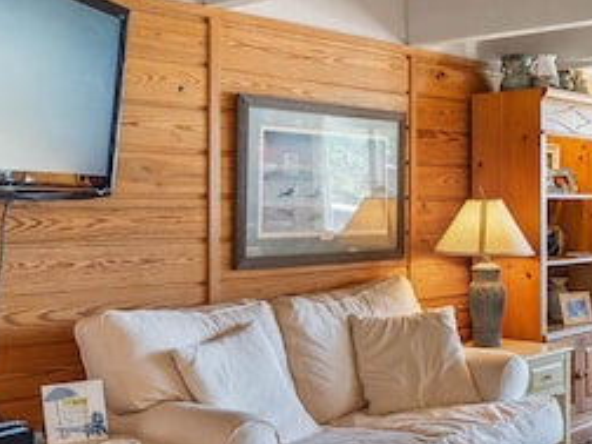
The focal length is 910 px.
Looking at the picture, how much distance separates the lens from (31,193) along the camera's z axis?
117 inches

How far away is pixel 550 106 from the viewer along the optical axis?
15.5ft

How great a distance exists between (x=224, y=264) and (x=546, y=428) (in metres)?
1.49

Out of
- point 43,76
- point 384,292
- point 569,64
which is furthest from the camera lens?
point 569,64

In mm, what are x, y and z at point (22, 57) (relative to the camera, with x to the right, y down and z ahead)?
(-765, -465, 2757)

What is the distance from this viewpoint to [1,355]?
3238mm

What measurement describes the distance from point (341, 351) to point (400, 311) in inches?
17.7

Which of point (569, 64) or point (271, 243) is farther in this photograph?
point (569, 64)

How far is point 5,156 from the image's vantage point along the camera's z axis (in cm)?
279

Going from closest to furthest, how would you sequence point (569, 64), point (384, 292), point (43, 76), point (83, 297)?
point (43, 76) < point (83, 297) < point (384, 292) < point (569, 64)

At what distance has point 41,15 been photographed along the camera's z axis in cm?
281

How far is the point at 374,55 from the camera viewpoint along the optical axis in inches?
176

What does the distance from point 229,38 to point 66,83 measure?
1.05m

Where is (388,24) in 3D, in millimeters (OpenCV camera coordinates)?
(464, -973, 4522)

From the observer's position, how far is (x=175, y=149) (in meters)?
3.67

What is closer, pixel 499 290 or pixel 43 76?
pixel 43 76

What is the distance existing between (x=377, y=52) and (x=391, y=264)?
3.40ft

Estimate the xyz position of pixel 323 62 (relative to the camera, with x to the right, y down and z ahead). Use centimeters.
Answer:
(13, -73, 422)

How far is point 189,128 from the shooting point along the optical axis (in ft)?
12.2

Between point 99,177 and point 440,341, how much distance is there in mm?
1563

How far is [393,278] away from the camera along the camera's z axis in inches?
169

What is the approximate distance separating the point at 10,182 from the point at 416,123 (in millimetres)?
2356

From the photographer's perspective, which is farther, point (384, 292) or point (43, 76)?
point (384, 292)
